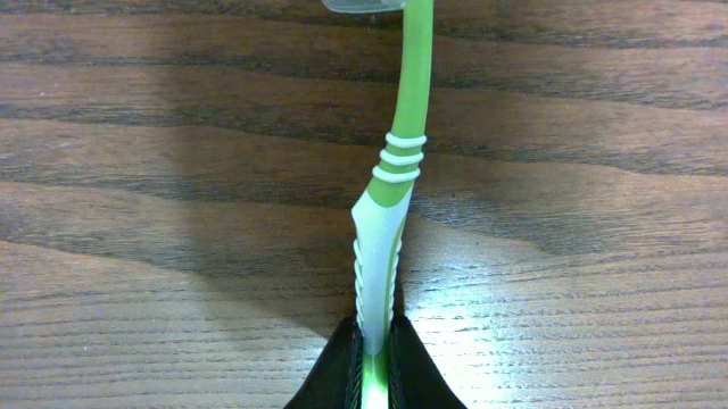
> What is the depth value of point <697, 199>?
Somewhere near 87 mm.
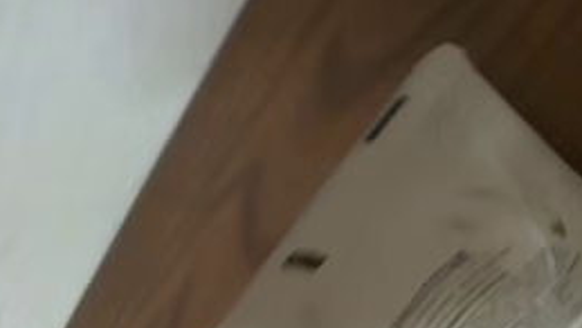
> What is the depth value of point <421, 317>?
Somewhere near 134 mm.
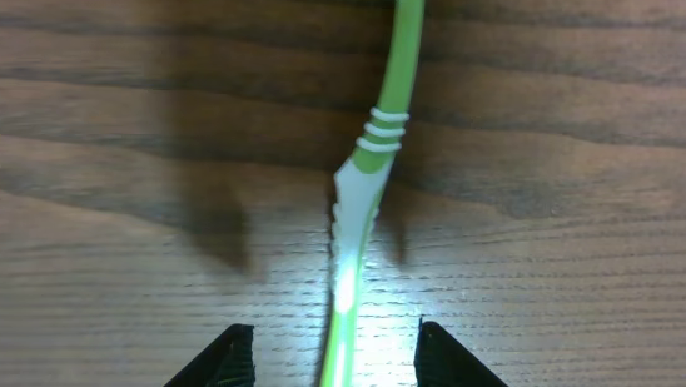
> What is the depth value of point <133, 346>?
Somewhere near 115 mm.
